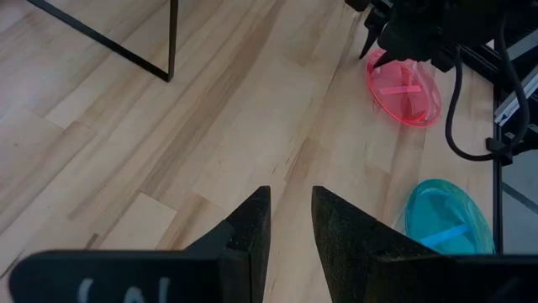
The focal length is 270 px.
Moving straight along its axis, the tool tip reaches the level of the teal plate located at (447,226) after 240 millimetres.
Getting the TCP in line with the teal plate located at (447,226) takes 248 millimetres right and 179 millimetres down.
